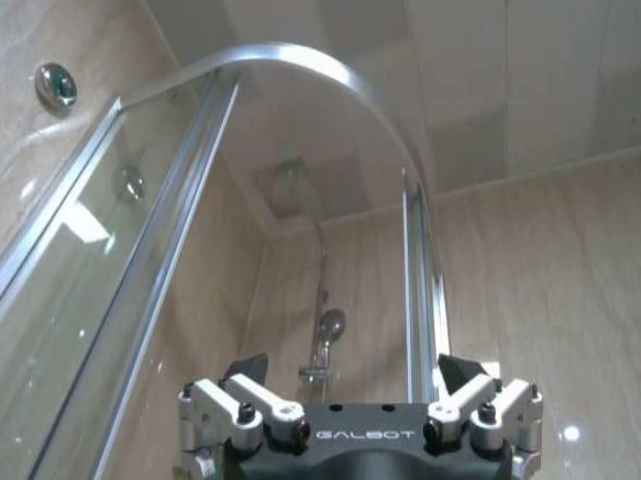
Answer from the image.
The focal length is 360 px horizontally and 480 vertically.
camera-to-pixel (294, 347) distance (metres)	1.48
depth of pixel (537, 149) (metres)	1.41
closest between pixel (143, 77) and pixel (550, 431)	pixel (550, 431)
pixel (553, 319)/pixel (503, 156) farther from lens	pixel (503, 156)
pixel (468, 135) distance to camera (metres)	1.41
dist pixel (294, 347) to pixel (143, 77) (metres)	0.93
